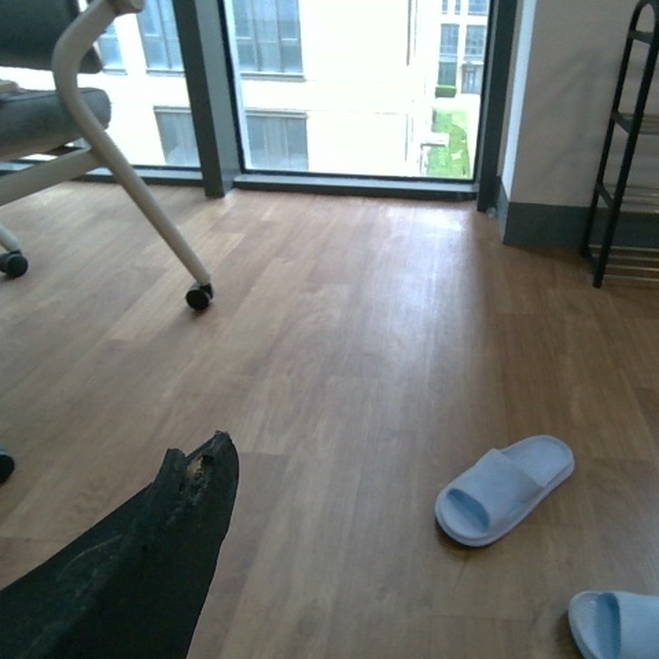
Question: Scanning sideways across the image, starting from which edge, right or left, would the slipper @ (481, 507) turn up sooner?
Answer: right

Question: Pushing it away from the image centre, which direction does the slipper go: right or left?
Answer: right

